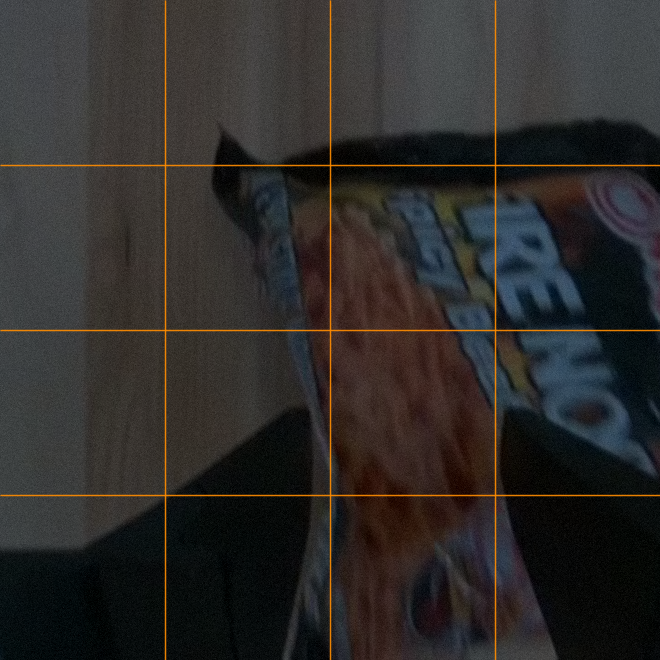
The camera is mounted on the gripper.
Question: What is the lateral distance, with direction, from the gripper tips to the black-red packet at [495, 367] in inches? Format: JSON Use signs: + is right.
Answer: {"right_in": 0.7}

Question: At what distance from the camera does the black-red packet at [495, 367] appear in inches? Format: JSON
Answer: {"estimate_in": 4.8}

